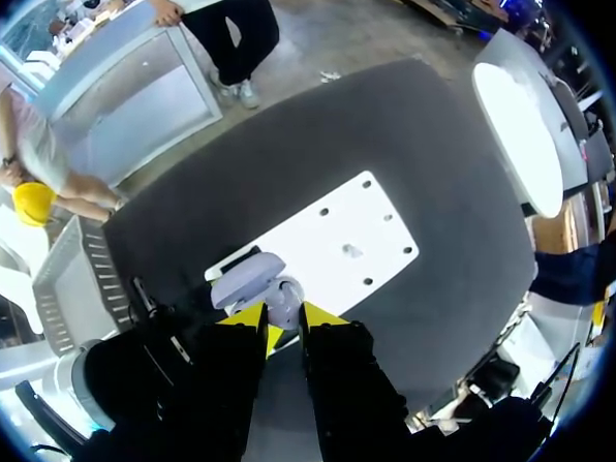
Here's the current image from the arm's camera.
viewer distance to the case at (251, 283):
4 inches
pixel (195, 240) camera depth:
12 inches
pixel (473, 269)-pixel (318, 54) closer to camera:
pixel (473, 269)
pixel (225, 77) depth estimate:
32 inches
the case at (251, 283) / pixel (216, 148) distance:
11 inches
pixel (206, 105) depth (from camera):
36 inches
